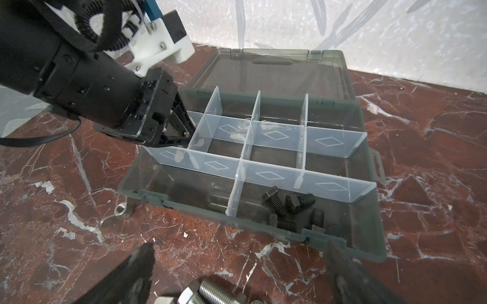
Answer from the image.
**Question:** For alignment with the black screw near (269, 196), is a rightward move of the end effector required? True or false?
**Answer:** true

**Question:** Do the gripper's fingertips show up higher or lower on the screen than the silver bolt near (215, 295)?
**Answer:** higher

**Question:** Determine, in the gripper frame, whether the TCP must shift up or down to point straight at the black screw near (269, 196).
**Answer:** down

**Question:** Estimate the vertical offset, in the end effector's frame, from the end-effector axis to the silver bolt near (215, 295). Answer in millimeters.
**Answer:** 113 millimeters down

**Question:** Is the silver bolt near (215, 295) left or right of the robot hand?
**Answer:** left

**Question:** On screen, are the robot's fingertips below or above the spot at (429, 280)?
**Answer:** above

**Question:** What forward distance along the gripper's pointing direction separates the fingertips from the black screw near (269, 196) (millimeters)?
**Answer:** 108 millimeters

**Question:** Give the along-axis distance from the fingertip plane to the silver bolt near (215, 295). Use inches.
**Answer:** 1.4 inches

